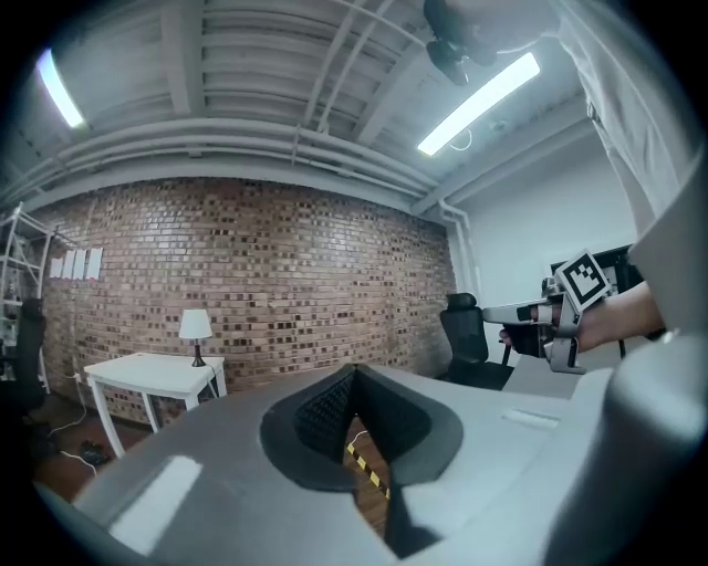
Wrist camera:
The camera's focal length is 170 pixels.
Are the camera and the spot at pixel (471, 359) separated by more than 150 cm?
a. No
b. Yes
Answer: a
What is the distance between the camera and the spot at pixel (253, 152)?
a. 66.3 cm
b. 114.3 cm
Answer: b
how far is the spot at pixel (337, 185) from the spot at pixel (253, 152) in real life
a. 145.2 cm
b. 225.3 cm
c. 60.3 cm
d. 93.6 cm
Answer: d
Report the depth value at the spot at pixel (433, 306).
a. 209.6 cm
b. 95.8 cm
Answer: a
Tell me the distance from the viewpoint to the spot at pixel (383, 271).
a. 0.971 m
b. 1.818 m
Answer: b
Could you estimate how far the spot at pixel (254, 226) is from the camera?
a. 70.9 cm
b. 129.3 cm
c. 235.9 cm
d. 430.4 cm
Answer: b
